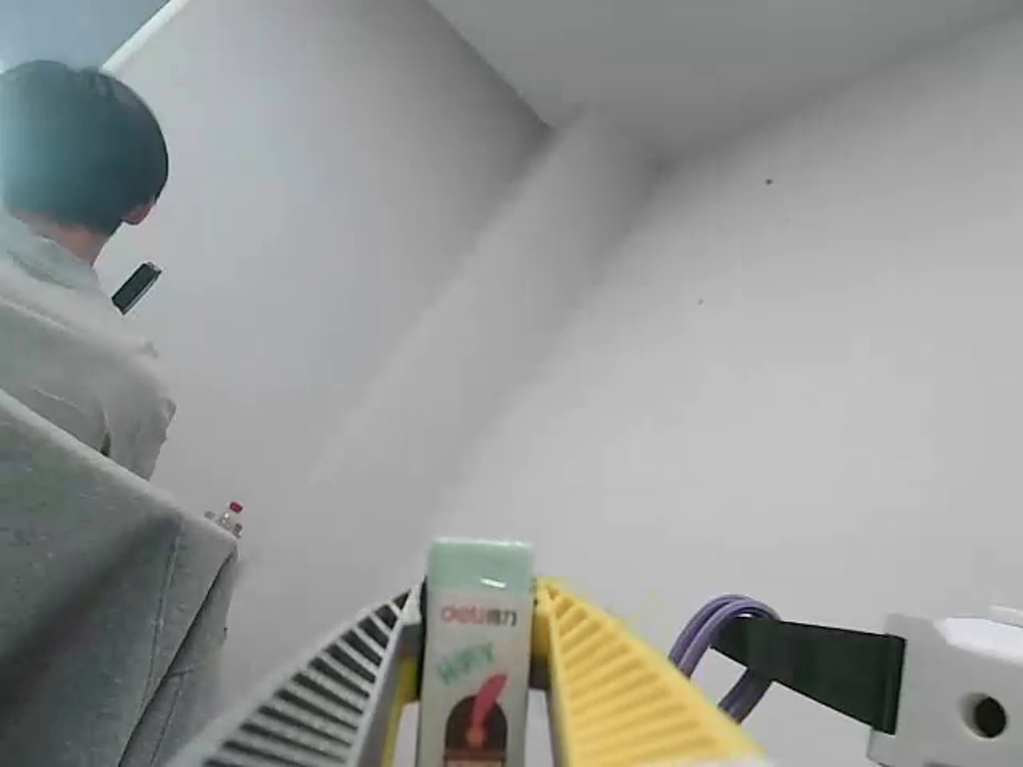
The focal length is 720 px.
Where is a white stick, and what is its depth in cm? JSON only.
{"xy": [477, 641], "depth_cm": 13.7}
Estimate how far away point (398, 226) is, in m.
2.08
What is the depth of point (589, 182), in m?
2.08
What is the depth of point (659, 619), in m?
1.02
